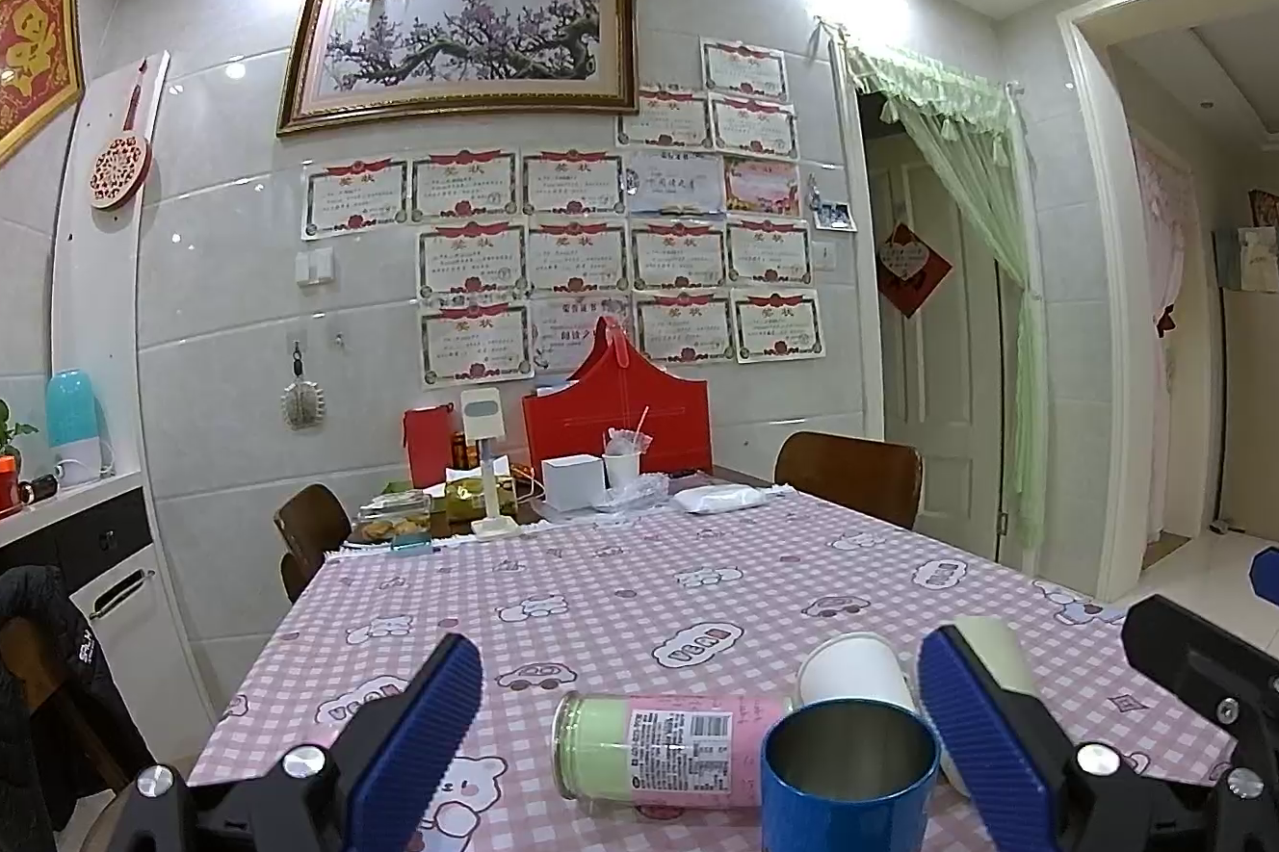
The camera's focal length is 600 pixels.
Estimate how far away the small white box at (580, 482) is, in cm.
112.1
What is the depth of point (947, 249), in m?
2.23
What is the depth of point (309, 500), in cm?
95.9
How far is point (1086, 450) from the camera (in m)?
1.97
